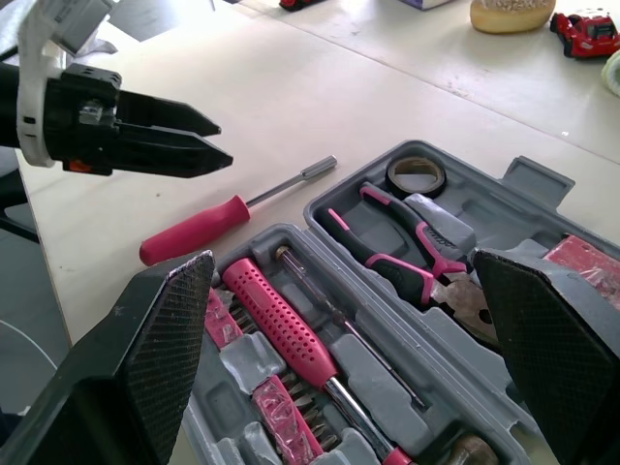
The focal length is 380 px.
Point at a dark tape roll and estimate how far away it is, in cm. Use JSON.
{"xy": [408, 165], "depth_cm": 29.7}
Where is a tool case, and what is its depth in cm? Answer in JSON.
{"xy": [463, 383], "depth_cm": 18.4}
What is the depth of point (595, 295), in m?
0.067
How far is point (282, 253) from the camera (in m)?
0.257
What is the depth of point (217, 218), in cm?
29.3
